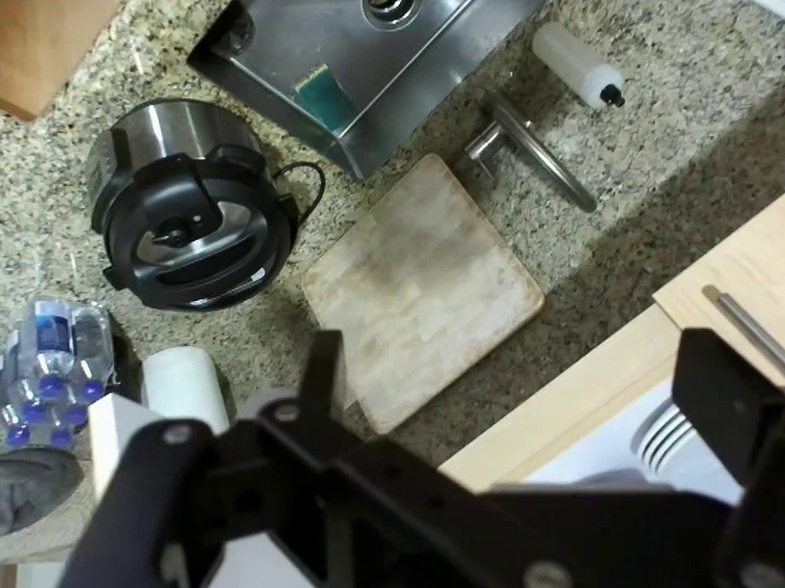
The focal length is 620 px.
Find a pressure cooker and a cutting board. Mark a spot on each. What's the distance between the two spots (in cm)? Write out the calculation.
Pressure cooker: at (194, 209), depth ~ 70.2 cm
Cutting board: at (425, 284), depth ~ 105.6 cm
Gap in the image plane ~ 28.9 cm
Depth gap = 105.6 - 70.2 = 35.4 cm
Total distance = sqrt(gap in the image plane**2 + depth gap**2) = sqrt(28.9**2 + 35.4**2) = 45.7 cm
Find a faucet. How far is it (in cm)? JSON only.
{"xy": [538, 152], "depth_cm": 78.2}
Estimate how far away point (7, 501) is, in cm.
108.1
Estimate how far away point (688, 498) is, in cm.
9.6
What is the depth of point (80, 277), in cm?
100.7
